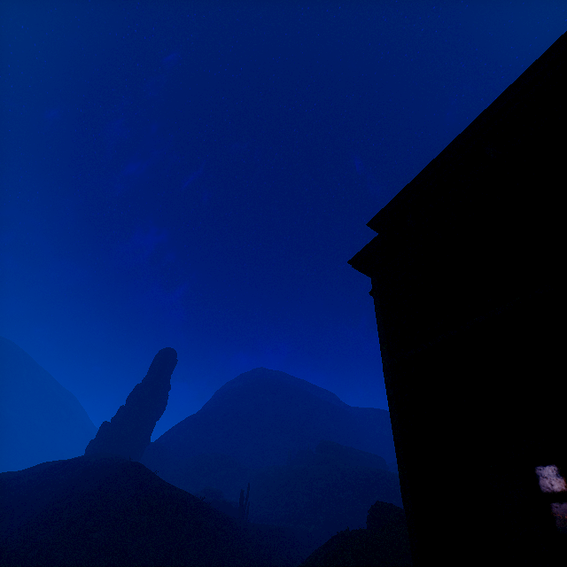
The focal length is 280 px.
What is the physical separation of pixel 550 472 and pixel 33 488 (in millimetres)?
60229

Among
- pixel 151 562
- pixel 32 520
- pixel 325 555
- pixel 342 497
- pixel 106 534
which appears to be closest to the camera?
pixel 325 555

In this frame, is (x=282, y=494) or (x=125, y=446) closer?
(x=282, y=494)

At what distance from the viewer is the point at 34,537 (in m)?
28.1

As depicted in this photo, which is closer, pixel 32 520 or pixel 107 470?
pixel 32 520

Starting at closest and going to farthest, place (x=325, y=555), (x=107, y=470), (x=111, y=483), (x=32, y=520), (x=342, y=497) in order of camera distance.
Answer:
(x=325, y=555) → (x=32, y=520) → (x=111, y=483) → (x=107, y=470) → (x=342, y=497)

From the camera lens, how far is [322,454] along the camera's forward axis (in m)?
63.9

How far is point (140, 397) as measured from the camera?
218 feet

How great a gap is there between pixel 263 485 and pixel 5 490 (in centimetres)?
4249

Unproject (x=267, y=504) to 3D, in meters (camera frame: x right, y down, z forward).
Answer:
(-2.98, 42.44, 54.44)

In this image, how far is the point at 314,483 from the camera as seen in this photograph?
54.6 meters

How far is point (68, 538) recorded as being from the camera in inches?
1077

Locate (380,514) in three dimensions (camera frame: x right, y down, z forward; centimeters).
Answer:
(823, 1959, 2406)

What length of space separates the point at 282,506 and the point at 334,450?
693 inches

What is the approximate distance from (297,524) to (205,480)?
28.4 meters

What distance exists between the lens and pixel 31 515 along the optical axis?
32781 millimetres

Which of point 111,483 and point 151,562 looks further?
point 111,483

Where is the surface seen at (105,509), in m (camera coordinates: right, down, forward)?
(-19.73, 25.14, 31.48)

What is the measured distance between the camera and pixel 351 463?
207 ft

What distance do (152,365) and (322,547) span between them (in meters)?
62.6

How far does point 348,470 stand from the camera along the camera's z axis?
56062mm

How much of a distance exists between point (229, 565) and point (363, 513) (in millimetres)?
27394

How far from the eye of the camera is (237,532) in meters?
34.9
